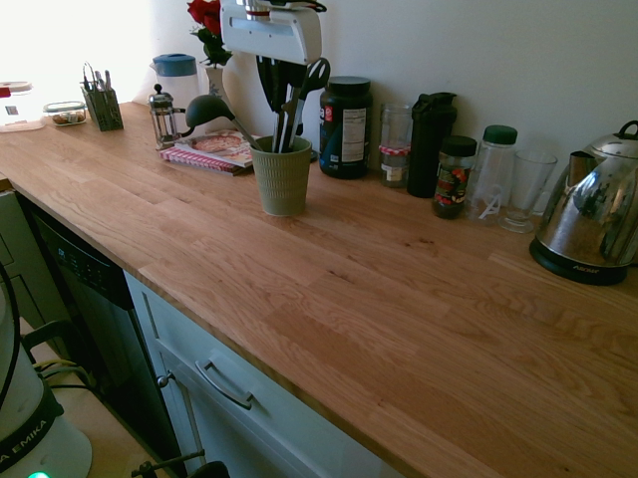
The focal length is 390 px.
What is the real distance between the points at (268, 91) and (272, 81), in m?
0.024
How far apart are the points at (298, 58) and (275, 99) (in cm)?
10.6
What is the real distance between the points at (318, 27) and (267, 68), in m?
0.122
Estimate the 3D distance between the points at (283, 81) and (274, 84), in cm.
1.9
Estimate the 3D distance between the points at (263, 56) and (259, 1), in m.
0.098
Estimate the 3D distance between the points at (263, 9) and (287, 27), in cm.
4.6
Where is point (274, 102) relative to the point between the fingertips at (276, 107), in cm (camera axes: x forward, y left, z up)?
-2.0, 0.1, 0.2
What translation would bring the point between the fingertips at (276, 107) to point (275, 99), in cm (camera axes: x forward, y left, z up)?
-2.5, -0.1, 0.6
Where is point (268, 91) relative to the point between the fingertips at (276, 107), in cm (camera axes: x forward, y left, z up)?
-2.5, 1.2, 2.0
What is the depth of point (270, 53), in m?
0.646
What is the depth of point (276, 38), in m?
0.621
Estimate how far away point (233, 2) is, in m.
0.642
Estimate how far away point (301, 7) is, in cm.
57.3
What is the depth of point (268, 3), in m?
0.575
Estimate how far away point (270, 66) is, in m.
0.670
